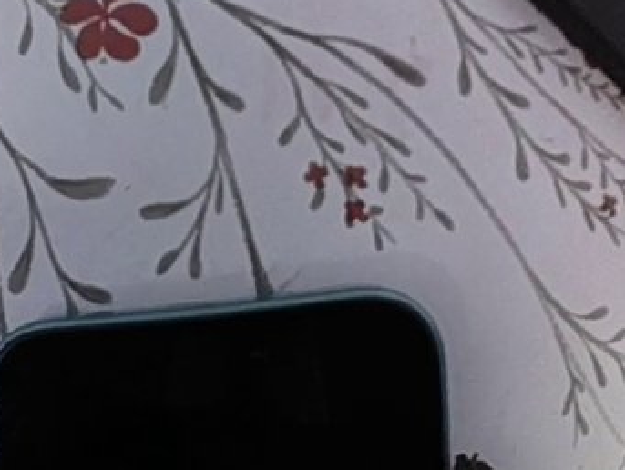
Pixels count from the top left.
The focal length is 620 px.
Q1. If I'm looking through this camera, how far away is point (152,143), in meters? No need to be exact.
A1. 0.10 meters

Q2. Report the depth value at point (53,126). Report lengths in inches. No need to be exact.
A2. 4 inches

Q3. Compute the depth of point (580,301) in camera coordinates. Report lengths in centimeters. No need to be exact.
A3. 11 centimeters

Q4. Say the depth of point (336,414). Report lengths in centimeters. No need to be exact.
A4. 10 centimeters

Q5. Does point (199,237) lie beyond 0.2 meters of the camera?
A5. nope

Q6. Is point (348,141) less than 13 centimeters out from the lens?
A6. yep

